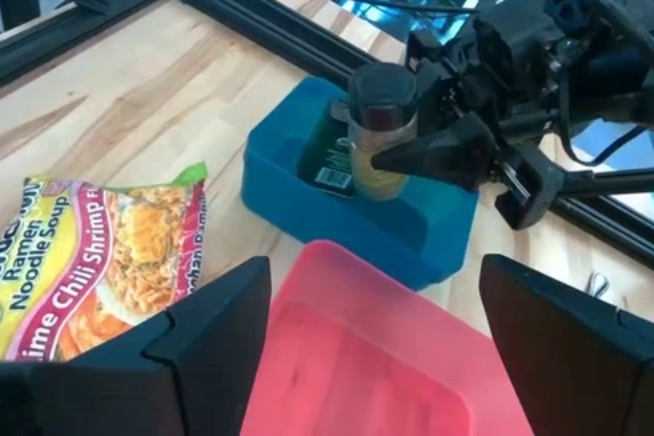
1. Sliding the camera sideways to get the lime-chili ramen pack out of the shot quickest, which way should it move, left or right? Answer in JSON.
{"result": "right"}
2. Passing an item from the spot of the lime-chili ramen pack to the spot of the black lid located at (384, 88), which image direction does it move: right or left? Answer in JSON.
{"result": "right"}
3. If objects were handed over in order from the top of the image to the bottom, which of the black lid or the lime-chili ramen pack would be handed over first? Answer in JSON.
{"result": "the black lid"}
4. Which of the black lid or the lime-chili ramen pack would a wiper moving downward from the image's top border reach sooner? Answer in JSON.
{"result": "the black lid"}
